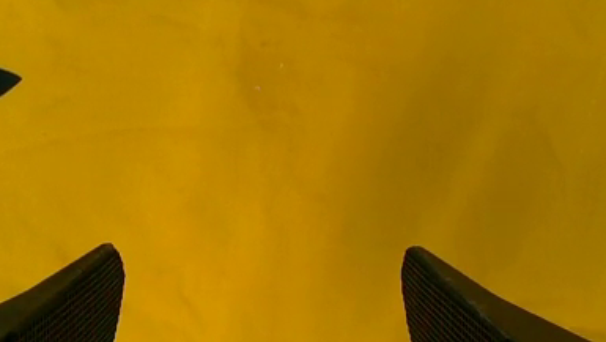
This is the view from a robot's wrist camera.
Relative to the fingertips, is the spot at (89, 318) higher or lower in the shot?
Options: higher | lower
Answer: lower
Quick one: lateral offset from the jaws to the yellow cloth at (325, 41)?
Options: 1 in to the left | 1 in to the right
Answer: 1 in to the right
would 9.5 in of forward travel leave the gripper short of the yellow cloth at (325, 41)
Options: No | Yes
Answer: No
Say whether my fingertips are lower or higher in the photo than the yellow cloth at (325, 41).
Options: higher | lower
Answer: lower
